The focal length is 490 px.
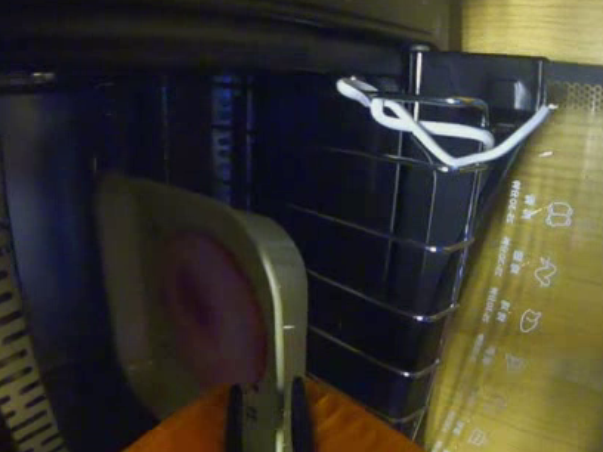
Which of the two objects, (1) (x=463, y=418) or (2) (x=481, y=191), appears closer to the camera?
(2) (x=481, y=191)

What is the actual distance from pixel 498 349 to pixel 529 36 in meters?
0.144

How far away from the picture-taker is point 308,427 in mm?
111

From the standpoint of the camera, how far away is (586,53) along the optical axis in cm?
13.7

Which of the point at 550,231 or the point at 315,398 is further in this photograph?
the point at 550,231

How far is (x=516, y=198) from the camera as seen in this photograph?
16.9 cm

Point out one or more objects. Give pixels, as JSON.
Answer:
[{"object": "cream rectangular plate", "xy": [151, 272]}, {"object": "white cord", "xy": [433, 136]}, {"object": "wire rack", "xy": [387, 242]}]

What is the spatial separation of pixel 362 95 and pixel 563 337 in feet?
0.435

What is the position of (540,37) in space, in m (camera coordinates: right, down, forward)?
(0.091, -0.076, 0.147)

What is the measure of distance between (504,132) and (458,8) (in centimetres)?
7.9

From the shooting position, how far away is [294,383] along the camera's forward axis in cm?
13.2

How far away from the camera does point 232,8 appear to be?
0.088 m

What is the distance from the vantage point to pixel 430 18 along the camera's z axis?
5.64 inches

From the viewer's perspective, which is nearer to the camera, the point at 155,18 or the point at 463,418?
the point at 155,18

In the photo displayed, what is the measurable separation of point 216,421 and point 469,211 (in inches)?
3.92

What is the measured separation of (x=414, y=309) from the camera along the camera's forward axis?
0.158 metres

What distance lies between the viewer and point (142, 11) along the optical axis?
0.075 metres

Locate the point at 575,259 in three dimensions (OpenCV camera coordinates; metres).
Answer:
(0.103, 0.016, 0.156)
